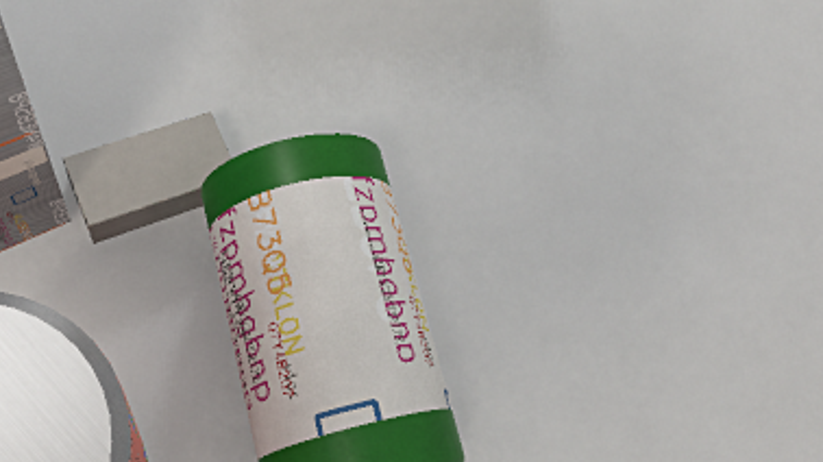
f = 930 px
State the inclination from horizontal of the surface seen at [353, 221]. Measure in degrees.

18

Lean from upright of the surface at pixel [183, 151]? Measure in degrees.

90

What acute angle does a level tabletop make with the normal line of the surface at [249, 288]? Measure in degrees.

36

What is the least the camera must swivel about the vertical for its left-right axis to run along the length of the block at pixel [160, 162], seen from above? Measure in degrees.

25

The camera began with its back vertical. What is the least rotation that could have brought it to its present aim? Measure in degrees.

66

